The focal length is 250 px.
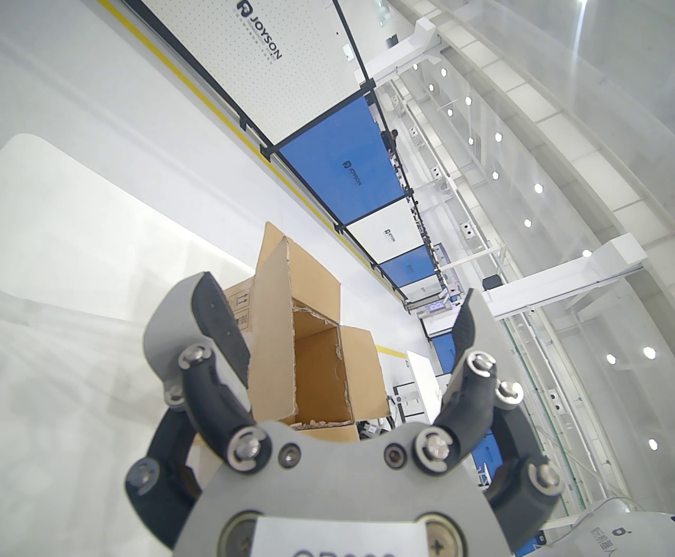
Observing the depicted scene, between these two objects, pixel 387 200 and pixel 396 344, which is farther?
pixel 396 344

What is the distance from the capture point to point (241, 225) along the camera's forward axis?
1.72 meters

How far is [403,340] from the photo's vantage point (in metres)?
4.78

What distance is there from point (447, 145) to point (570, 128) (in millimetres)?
2986

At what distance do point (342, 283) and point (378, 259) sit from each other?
1.69 meters

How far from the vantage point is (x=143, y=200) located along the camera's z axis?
1.12 m

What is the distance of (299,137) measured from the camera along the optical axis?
236.7 centimetres

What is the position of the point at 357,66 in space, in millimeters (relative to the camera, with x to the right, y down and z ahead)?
(127, -1888, 2163)

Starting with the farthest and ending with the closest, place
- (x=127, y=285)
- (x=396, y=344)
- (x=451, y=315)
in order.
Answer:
1. (x=451, y=315)
2. (x=396, y=344)
3. (x=127, y=285)

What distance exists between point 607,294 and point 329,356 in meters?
7.34

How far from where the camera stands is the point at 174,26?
1505 millimetres

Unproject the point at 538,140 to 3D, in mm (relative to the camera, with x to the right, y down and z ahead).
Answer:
(4336, -3074, 5312)

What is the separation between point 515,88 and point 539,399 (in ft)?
25.68

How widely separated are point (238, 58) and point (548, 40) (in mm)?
6261

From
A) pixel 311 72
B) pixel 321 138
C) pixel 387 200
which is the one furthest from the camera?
pixel 387 200

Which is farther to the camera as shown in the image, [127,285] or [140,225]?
[140,225]

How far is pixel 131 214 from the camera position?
43.4 cm

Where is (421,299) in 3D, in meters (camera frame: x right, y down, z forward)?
(1.902, 0.496, 6.087)

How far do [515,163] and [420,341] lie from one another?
4969 millimetres

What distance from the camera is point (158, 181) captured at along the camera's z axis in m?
1.23

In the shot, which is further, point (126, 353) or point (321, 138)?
point (321, 138)

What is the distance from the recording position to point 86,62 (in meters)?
1.05

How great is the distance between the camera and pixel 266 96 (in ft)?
6.57
